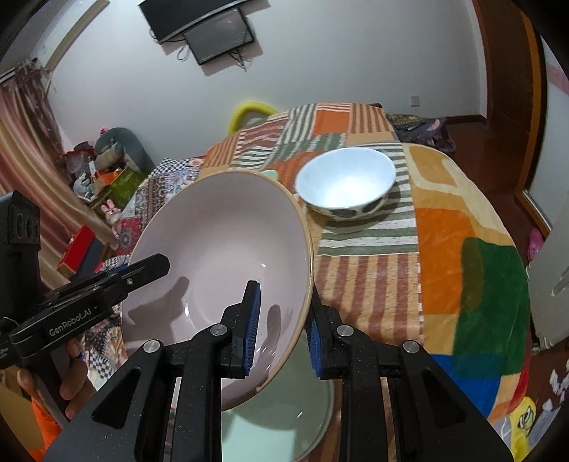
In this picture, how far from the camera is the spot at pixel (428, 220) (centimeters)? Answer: 23.3 cm.
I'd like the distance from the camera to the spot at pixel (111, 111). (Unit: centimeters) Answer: 117.5 cm.
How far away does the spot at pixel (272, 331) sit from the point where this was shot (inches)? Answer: 4.8 in.
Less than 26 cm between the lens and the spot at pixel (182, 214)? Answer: Yes.
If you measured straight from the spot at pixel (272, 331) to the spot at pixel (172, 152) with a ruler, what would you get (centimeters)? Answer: 180.8 cm.
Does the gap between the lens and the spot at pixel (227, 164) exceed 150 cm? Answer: No.
